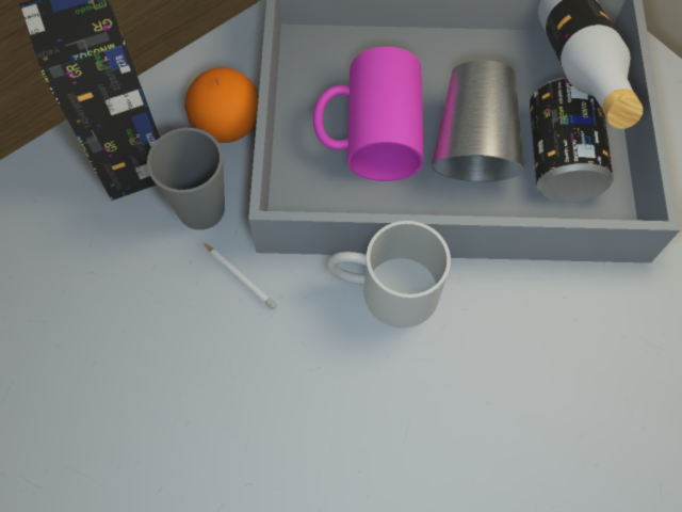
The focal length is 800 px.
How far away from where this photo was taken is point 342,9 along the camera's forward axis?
35.34 inches

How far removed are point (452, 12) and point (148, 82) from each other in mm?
351

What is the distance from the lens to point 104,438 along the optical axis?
0.73 metres

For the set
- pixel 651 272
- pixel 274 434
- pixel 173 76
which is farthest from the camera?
pixel 173 76

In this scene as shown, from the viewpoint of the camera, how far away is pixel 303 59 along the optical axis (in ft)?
2.96

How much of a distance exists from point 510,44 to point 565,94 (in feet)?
0.47

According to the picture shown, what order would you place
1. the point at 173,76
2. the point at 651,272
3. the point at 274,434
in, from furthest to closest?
the point at 173,76 > the point at 651,272 > the point at 274,434

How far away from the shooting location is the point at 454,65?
900 mm

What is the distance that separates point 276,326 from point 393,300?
0.13 meters

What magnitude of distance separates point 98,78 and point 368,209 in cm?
29.8

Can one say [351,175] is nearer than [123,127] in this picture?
No

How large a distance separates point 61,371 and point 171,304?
119 mm

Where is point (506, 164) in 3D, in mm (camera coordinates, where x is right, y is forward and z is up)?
(171, 819, 94)

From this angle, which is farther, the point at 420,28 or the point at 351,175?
the point at 420,28

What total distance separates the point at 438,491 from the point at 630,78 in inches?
18.86

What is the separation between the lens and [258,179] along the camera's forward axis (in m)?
0.76

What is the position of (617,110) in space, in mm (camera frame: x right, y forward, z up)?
(238, 686, 125)

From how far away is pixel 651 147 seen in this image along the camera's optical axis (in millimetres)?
787

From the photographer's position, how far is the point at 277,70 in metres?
0.89

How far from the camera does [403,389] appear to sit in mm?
749

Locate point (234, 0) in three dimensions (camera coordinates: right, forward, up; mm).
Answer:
(-275, 2061, 662)

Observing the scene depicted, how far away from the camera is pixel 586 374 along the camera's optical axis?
756 mm
